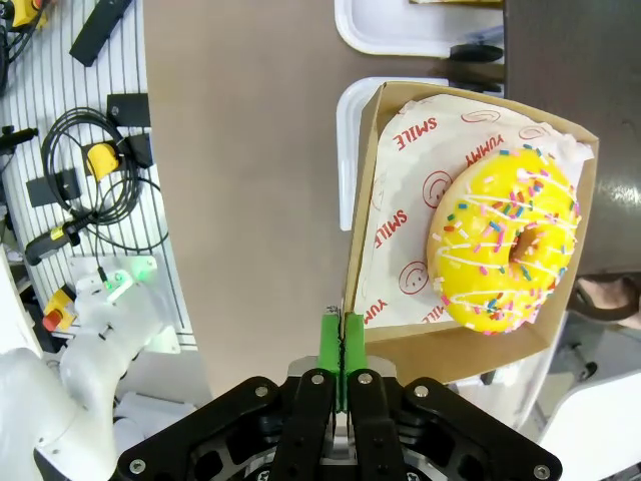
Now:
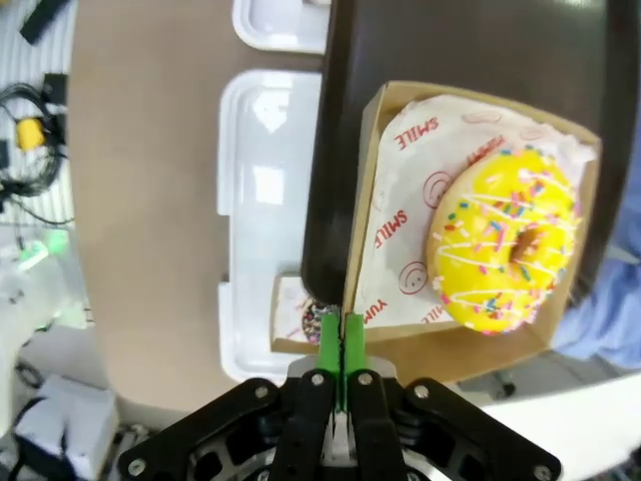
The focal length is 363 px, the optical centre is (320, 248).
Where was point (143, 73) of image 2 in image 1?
[239, 86]
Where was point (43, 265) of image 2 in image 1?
[129, 294]
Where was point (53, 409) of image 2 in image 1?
[131, 427]
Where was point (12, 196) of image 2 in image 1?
[87, 226]
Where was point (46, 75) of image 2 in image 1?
[109, 96]
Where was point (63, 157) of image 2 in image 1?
[142, 181]
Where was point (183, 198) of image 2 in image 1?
[298, 216]
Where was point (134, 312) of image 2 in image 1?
[245, 336]
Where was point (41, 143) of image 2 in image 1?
[114, 168]
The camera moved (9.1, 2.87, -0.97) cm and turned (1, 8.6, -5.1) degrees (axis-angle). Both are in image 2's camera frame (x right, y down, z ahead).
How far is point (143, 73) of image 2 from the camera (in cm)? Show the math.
In image 1: (239, 86)
Lens distortion: too large to triangulate
Depth ~ 39.5 cm
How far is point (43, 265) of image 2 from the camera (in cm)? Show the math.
In image 1: (129, 294)
Lens distortion: too large to triangulate
Depth ~ 57.6 cm
